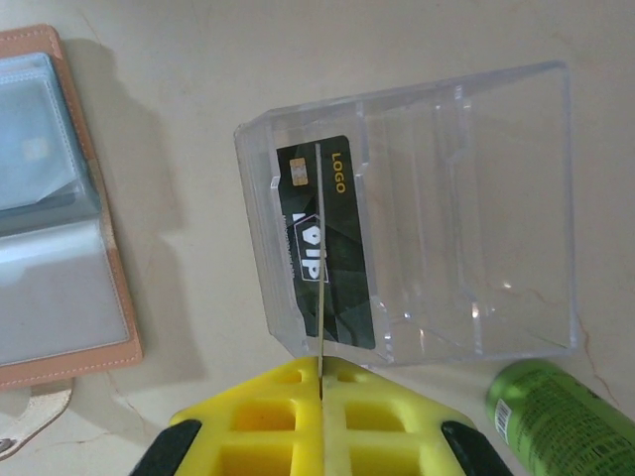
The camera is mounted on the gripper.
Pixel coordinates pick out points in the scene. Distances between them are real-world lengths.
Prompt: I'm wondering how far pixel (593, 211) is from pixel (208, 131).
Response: ~19.7 cm

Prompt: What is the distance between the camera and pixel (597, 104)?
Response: ~19.0 cm

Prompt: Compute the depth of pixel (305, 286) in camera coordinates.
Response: ~17.2 cm

